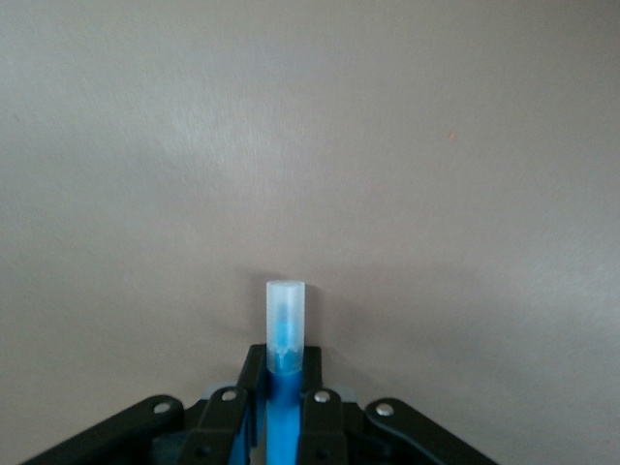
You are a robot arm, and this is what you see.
From the viewpoint of this photo, the spot at pixel column 170, row 31 is one hundred seventy millimetres away.
The spot at pixel column 578, row 368 has a depth from the camera of one hundred sixty millimetres.
From the viewpoint of this photo, the spot at pixel column 450, row 20 is one hundred sixty-two millimetres away.
The spot at pixel column 323, row 162 has a depth from the camera of one hundred sixty-seven millimetres.
The camera's distance to the spot at pixel column 248, row 197 comes out to one hundred sixty-nine millimetres.
From the viewpoint of this photo, the spot at pixel column 468, row 191 is one hundred sixty-three millimetres away.
The spot at pixel column 578, row 368 and the spot at pixel column 170, row 31 sit about two hundred thirty-six millimetres from each other.
